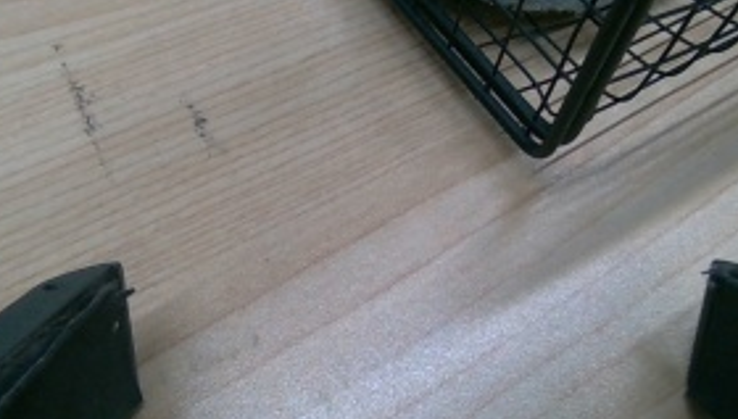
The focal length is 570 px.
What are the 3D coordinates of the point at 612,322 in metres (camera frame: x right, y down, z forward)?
(0.043, 0.020, 0.102)

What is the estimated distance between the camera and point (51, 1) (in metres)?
0.141

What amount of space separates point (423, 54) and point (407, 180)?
3.5 cm

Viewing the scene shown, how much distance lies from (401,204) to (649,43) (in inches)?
2.85

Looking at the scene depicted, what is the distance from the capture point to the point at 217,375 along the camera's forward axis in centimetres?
9.5

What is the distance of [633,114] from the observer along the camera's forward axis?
0.415ft

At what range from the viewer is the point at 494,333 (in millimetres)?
100

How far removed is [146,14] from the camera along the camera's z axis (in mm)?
139

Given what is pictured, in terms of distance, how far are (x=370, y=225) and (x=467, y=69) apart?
0.129 ft

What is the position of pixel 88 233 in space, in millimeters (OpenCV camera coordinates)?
(-54, 5, 109)

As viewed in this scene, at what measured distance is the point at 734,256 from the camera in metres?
0.109

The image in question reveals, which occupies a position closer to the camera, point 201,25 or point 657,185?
point 657,185

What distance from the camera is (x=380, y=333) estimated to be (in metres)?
0.100

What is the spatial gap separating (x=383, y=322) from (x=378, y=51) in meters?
0.066

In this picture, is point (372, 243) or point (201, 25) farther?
point (201, 25)

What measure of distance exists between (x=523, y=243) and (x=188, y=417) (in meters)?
0.068

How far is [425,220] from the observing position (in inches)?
4.40

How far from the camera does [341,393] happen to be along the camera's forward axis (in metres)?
0.094

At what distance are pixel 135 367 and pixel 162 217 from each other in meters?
0.034

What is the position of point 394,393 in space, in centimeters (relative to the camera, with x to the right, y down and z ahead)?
(0.4, 3.1, 9.4)
